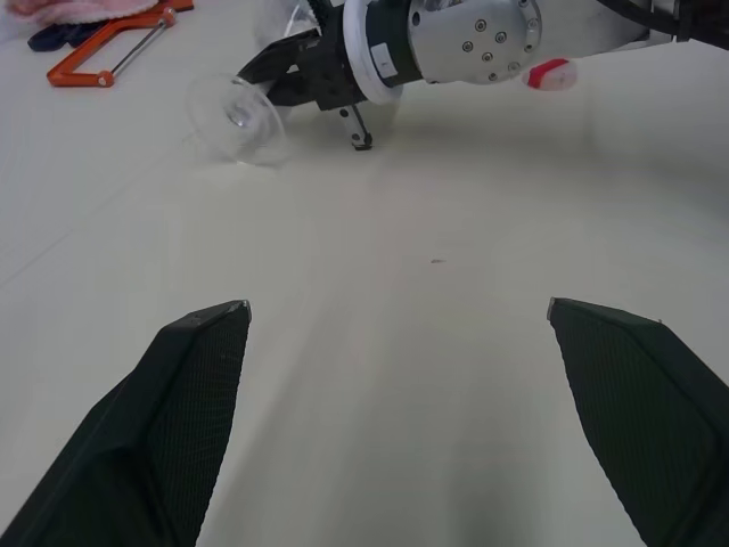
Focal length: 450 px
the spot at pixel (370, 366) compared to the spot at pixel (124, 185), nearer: The spot at pixel (370, 366)
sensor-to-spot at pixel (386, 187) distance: 29 cm
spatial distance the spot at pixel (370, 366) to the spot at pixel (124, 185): 22 cm
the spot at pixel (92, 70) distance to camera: 43 cm
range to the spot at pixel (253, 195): 29 cm
